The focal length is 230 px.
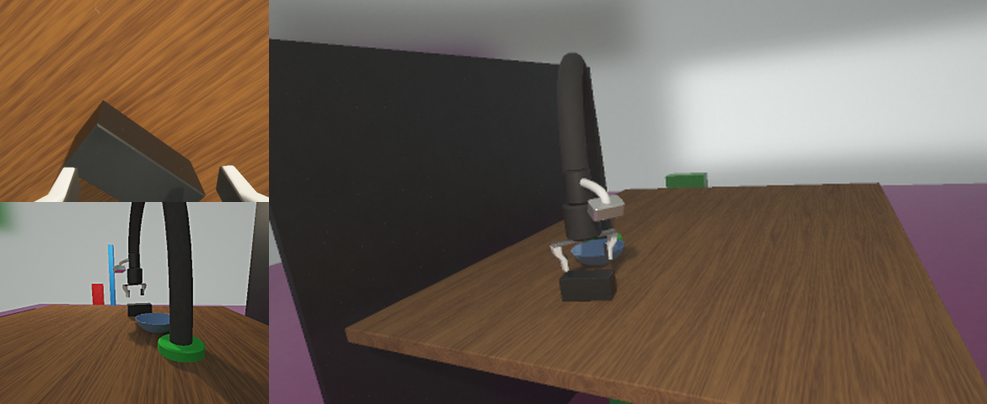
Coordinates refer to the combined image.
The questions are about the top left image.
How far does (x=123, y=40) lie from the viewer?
0.171 m

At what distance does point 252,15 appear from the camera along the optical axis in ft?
0.556

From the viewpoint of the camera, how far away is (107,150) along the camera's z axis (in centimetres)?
14.9

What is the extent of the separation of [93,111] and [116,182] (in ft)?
0.201

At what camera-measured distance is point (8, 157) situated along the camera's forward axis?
7.87 inches

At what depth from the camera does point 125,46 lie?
0.172 metres

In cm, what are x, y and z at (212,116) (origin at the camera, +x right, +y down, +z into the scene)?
(6.5, 1.3, 19.4)

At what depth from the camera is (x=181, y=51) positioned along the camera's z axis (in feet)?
0.576

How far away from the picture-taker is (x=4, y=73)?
175 mm

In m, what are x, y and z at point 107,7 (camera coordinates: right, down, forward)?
(-0.019, -0.064, 0.163)

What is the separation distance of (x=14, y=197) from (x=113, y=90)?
147 millimetres

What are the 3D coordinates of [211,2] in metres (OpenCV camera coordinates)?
(0.053, -0.067, 0.165)

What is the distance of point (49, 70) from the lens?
176 millimetres

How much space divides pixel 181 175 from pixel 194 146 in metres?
0.044

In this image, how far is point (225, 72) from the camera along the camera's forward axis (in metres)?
0.182

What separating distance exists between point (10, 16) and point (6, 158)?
12.0 centimetres
